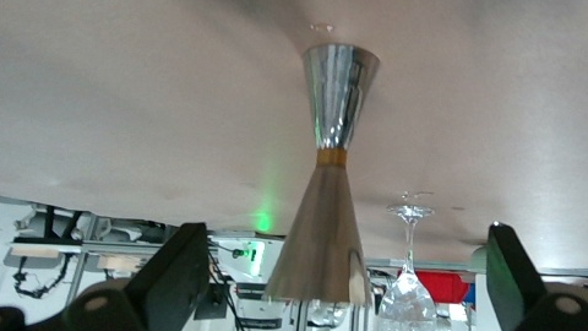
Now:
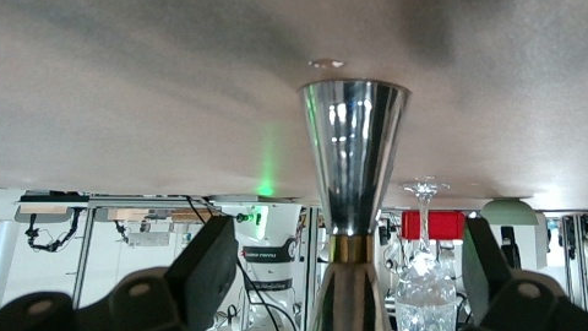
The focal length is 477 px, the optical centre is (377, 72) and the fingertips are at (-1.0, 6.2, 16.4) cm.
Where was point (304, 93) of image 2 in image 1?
[306, 58]
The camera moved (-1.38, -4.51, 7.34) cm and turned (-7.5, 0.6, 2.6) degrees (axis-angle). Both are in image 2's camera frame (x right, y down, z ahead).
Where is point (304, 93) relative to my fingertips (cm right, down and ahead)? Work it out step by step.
Same point in image 1: (306, 58)
Lens distortion: small
Corrected for the turn = (306, 58) rotated by (7.5, -0.6, -2.6) degrees = (298, -2)
Parallax in y = -2 - 93 = -95 px
Pixels from centre = -2 - 72 = -74 px
Depth = (focal length · move down - pixels from centre · move ahead) / parallax = (477 · (-4.51) - (-74) · 7.34) / (-95) = (-2151.27 - (-543.16)) / (-95) = -1608.11 / (-95) = 16.9 cm
Right of the camera = (x - centre x) · depth / focal length = (304 - 377) · 16.9 / 477 = -2.6 cm
Down from the camera = (y - centre y) · depth / focal length = (93 - 72) · 16.9 / 477 = 0.7 cm
Offset = (right, down, depth) - fingertips = (-2.6, 0.7, 16.9) - (-1.0, 6.2, 16.4) = (-1.6, -5.5, 0.5) cm
Between the fingers? no
